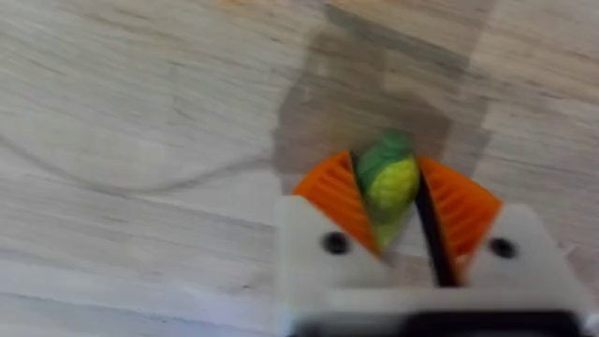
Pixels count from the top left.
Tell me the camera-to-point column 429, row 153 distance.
About 18.9 cm.

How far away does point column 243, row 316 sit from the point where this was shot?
About 26.1 cm.

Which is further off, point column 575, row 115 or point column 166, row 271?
Point column 166, row 271.

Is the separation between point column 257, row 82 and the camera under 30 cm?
Yes.

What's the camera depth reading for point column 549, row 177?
About 20.2 cm.

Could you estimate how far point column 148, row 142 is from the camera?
About 18.0 cm.

